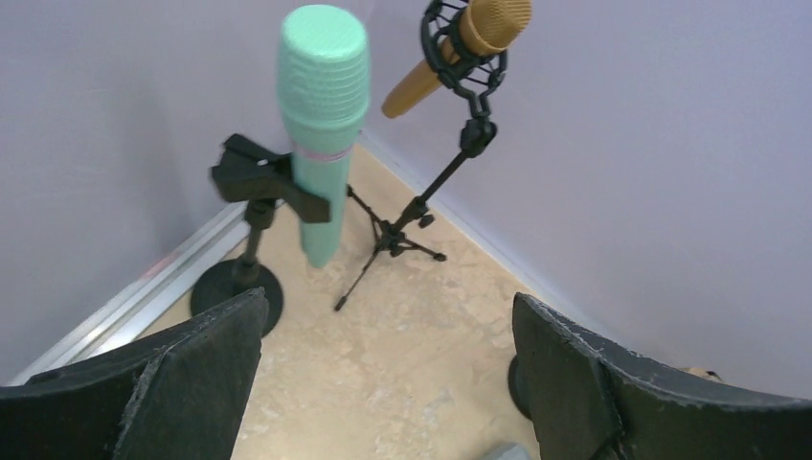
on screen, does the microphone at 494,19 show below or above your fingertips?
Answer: Above
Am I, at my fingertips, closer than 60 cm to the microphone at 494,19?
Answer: Yes
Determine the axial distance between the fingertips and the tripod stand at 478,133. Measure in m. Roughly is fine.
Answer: 0.23 m
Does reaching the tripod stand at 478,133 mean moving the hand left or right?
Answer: Right
